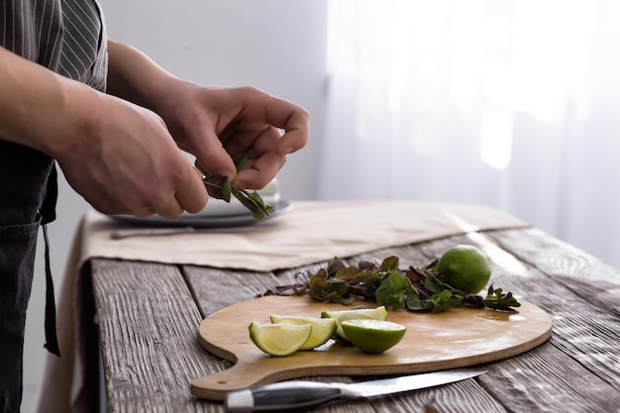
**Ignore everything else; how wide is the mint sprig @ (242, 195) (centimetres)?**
Roughly 5 centimeters.

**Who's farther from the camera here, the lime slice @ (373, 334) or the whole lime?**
The whole lime.

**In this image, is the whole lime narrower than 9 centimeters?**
Yes.

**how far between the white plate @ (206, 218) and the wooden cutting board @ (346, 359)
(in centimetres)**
Roughly 75 centimeters.

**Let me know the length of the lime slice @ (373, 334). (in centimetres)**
Roughly 5 centimeters.

